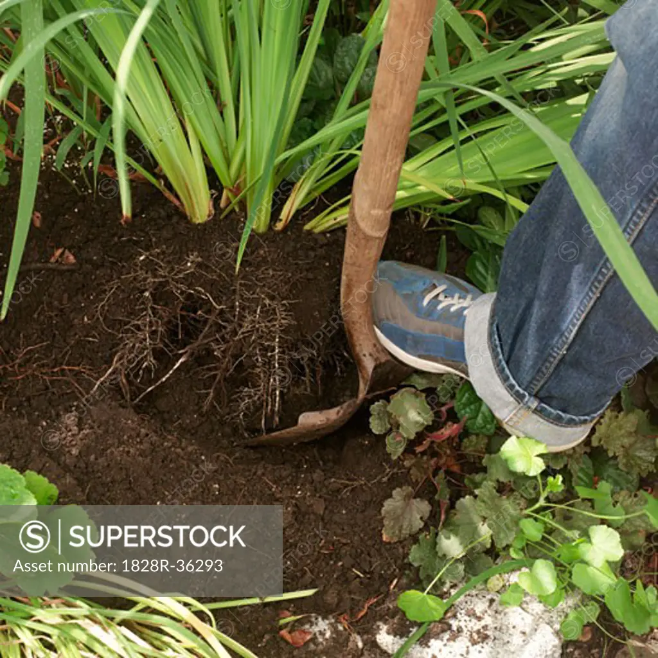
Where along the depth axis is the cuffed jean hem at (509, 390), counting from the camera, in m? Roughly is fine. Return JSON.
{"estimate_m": 1.3}
